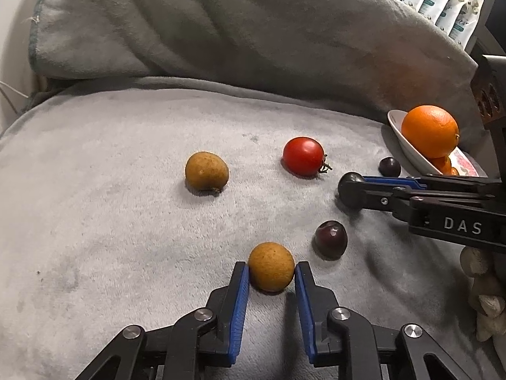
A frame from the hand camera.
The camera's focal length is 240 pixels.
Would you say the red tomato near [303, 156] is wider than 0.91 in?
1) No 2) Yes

2) Yes

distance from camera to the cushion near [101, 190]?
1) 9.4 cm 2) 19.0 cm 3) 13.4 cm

3) 13.4 cm

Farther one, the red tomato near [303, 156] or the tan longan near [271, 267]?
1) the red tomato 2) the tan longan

1) the red tomato

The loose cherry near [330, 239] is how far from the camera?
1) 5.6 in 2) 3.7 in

1) 5.6 in

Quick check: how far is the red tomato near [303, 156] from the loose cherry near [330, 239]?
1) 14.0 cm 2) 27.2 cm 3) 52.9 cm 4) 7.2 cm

4) 7.2 cm

